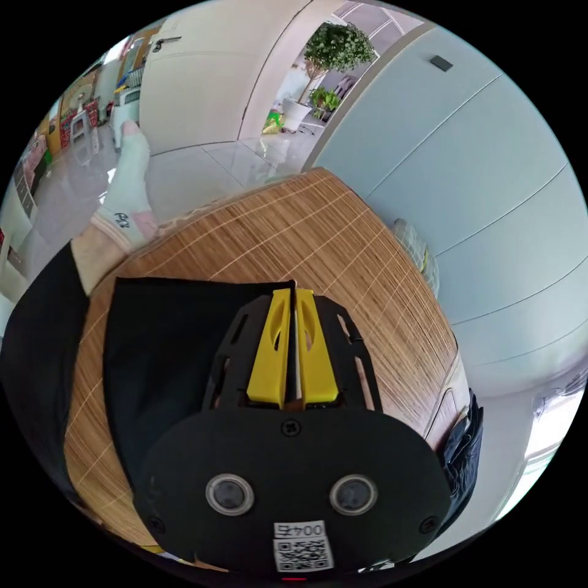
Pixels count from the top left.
> Which of the two, the surface at (353, 226) or the surface at (169, 345), is further from the camera?
The surface at (353, 226)
> Measure how far the surface at (169, 345) and the surface at (353, 226) are from each other. I need it in cm.
About 41 centimeters
> how far away is the surface at (203, 236) from the camera in this shot
I need it in cm.
About 23 centimeters
> distance from camera to the surface at (348, 244) (cm)?
About 34 centimeters
